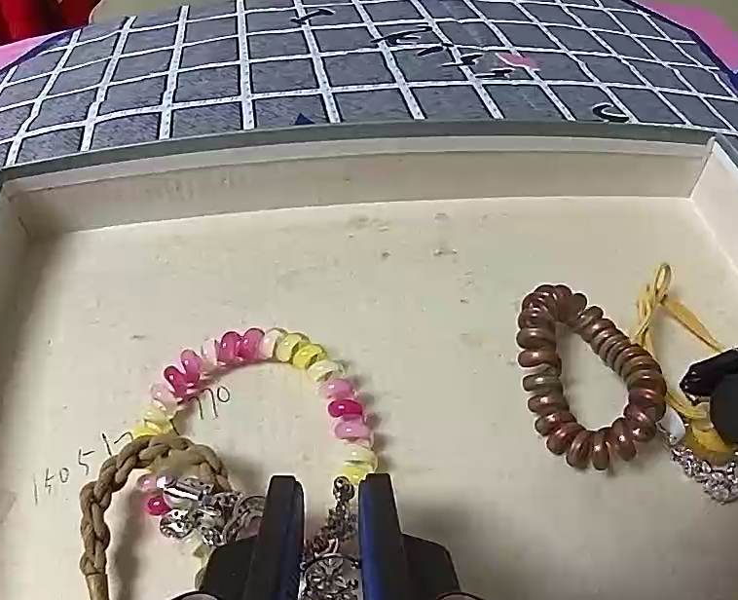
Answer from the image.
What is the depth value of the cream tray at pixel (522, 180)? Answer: roughly 8.9 in
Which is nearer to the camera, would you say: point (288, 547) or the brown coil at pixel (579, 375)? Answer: point (288, 547)
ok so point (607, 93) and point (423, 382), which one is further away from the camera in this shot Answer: point (607, 93)
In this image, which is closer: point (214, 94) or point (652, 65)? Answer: point (214, 94)
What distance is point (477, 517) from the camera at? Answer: roughly 5.7 in
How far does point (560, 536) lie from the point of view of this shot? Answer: roughly 5.5 in
